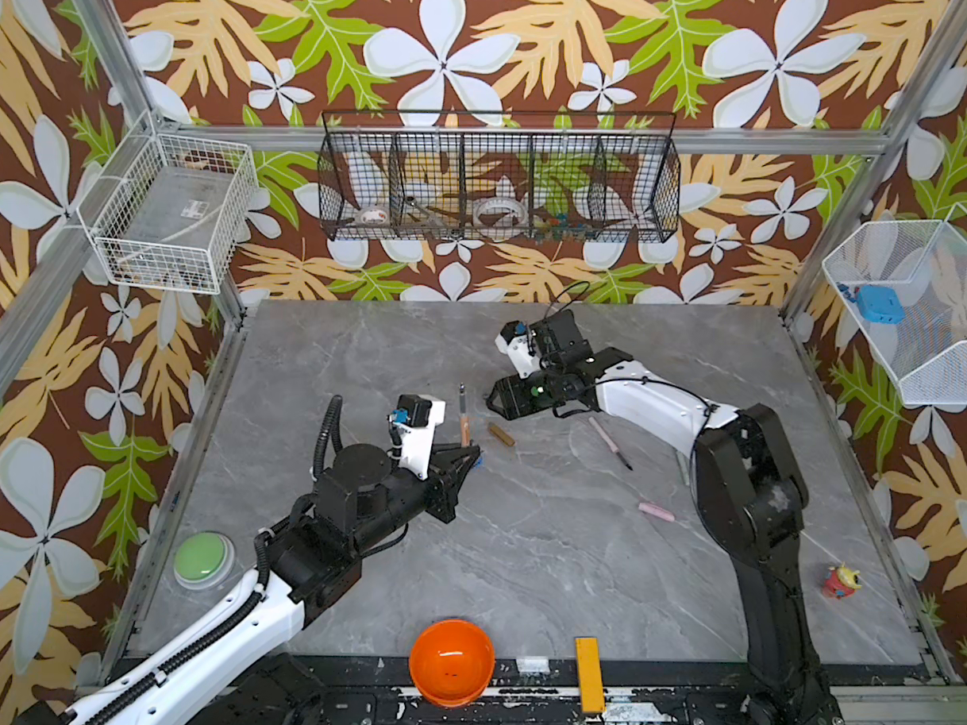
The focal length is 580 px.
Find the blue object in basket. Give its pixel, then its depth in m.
(876, 302), 0.874 m
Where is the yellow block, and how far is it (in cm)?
(587, 653), 80.3 cm
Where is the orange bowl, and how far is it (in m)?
(452, 661), 0.784 m
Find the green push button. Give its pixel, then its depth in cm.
(201, 556), 88.1 cm
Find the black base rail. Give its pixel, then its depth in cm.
(382, 698), 78.2 cm
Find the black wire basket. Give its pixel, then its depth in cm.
(483, 175), 98.8 cm
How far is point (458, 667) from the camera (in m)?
0.78
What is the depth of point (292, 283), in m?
1.22
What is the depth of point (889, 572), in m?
0.91
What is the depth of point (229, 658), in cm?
48.2
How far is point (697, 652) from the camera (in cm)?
81.2
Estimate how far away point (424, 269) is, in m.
1.19
